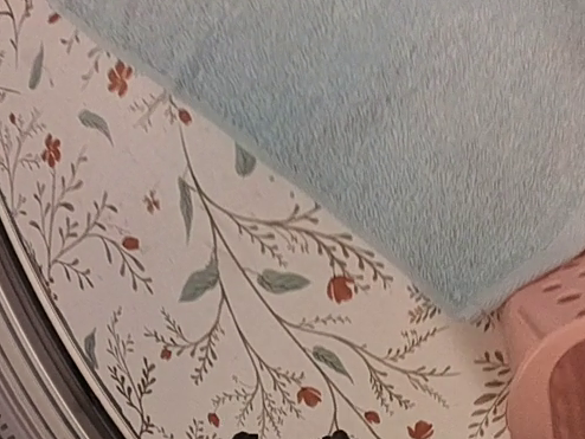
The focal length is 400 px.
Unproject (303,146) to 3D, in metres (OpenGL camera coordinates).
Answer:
(0.005, 0.031, -0.170)

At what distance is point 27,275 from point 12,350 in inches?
2.75

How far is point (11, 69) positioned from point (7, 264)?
0.134 meters

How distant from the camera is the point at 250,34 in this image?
0.171 metres

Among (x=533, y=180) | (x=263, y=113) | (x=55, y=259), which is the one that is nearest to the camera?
(x=533, y=180)

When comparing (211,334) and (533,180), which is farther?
(211,334)

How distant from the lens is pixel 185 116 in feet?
0.600

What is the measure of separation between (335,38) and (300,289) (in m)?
0.111

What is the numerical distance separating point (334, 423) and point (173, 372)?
8.8 cm

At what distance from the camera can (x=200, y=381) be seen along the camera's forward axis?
194mm

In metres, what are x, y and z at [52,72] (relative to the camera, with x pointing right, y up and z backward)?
(-0.143, 0.090, -0.203)

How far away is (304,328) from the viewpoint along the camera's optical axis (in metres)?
0.177

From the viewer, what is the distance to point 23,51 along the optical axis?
209 mm

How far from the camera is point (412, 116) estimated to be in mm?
158

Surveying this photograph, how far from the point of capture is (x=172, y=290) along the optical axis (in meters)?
0.193

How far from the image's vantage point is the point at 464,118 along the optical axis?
0.152 metres

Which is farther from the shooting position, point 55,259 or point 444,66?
point 55,259

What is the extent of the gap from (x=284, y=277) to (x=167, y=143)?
3.34 inches

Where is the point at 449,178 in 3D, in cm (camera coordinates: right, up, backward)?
(6.4, 1.7, -15.6)

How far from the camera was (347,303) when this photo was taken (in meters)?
0.172

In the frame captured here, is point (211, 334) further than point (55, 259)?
No

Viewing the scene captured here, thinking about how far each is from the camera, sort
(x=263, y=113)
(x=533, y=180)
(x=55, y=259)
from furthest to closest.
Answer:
(x=55, y=259) → (x=263, y=113) → (x=533, y=180)

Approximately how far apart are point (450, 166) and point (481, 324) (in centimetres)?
6.9
